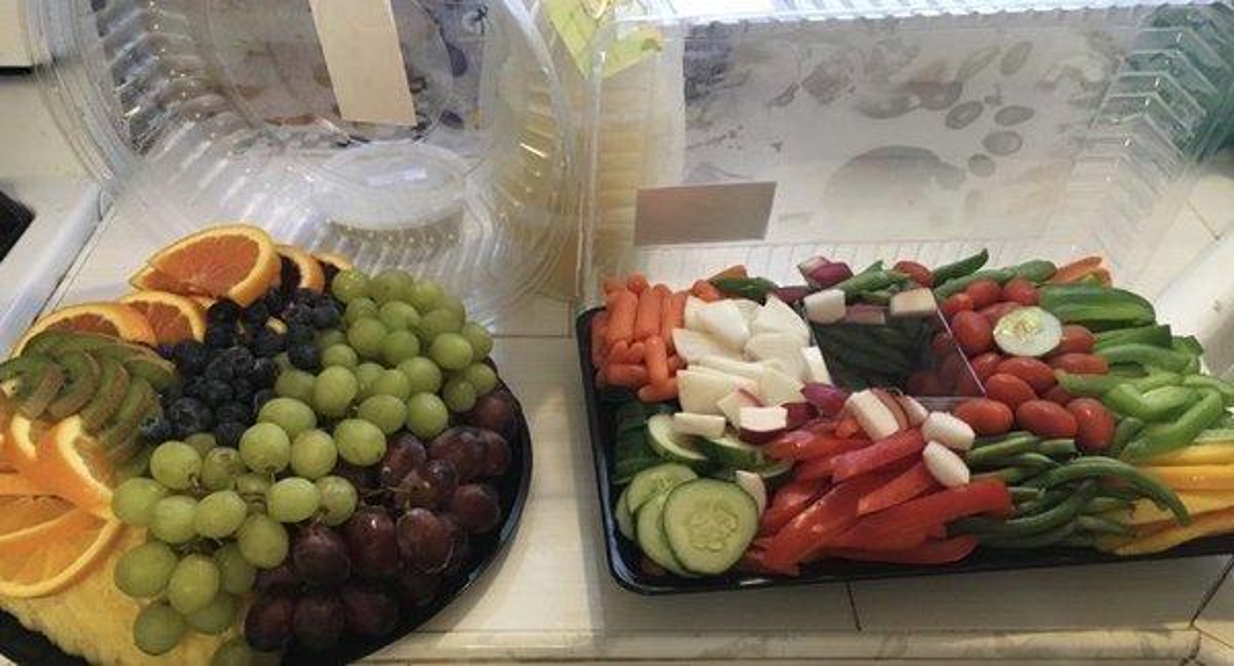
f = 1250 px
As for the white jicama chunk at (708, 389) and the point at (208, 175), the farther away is the point at (208, 175).
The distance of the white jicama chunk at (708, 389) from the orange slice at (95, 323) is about 362 mm.
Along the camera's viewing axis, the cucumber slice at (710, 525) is 673 mm out.
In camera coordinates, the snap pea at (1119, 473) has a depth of 686 mm.
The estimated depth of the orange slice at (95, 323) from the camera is 735 mm.
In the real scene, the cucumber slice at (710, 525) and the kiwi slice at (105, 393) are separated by 331 mm, point to point.
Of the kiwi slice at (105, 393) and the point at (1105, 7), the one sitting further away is the point at (1105, 7).
